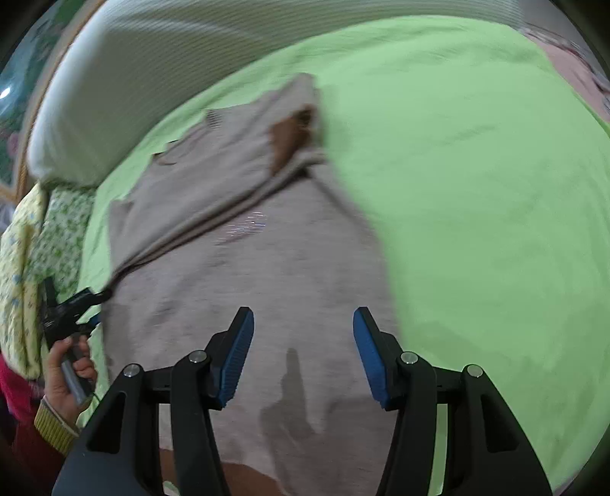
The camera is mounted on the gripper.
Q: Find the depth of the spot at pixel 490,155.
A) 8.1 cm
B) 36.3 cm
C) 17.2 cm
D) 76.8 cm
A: C
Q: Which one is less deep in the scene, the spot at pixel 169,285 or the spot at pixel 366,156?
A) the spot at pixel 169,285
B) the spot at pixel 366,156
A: B
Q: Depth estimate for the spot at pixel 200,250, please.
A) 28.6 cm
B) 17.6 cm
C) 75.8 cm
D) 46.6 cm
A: A
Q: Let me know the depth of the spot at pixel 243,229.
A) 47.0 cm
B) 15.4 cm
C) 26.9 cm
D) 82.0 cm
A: C
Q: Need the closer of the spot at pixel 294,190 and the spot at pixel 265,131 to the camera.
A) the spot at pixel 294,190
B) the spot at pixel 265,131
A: A
